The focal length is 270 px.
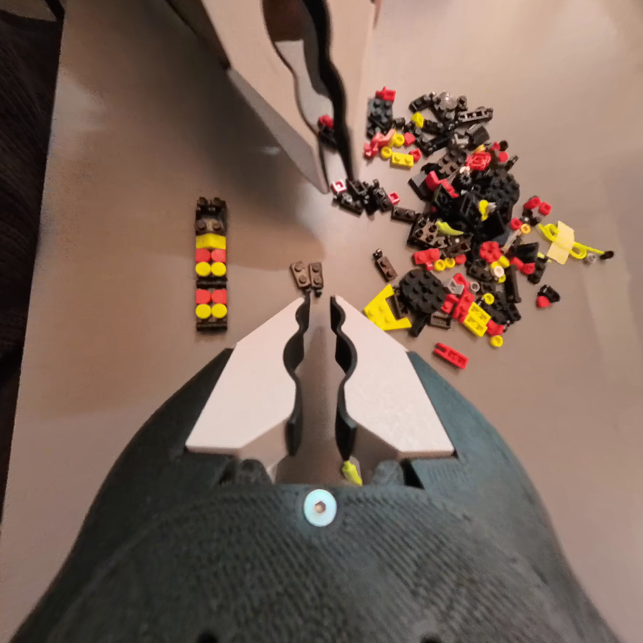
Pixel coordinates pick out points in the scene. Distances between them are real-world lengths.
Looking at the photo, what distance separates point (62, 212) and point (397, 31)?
0.277 m

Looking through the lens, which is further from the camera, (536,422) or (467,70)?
(467,70)

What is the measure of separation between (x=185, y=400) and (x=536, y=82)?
363 millimetres

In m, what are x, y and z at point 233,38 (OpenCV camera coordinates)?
(-0.034, -0.110, 0.104)

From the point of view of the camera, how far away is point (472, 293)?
189mm

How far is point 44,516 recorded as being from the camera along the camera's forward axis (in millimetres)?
127

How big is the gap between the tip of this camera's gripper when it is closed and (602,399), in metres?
0.219

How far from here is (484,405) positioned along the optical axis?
17.8 cm

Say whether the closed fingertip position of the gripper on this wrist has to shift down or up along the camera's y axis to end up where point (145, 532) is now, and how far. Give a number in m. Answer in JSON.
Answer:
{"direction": "down", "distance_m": 0.051}

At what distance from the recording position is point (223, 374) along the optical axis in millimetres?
84

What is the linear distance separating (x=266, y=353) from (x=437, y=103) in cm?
24.0

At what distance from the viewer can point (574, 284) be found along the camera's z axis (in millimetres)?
208

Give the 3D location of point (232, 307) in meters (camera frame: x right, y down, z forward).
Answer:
(-0.052, -0.008, 0.160)

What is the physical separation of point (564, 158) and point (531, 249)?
0.108m

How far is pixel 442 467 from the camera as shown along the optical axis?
0.060 meters

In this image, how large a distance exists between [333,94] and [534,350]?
0.204 meters

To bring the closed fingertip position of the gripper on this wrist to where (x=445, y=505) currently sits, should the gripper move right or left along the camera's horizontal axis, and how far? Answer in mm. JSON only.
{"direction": "right", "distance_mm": 23}

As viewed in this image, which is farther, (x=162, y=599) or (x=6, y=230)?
(x=6, y=230)

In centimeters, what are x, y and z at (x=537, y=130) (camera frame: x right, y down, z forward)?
(18.2, -16.2, 22.8)

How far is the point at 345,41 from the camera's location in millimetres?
111

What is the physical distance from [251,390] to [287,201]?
0.458ft

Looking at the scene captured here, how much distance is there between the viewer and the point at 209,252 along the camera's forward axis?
15.4 centimetres

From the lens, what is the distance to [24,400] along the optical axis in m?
0.133

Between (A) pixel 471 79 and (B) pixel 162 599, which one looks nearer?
(B) pixel 162 599

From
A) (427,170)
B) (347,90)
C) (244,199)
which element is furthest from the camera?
(427,170)

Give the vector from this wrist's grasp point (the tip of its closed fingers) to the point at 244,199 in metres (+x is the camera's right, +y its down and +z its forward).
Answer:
(-0.049, -0.063, 0.019)

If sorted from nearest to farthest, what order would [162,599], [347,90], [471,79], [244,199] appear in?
[162,599]
[347,90]
[244,199]
[471,79]
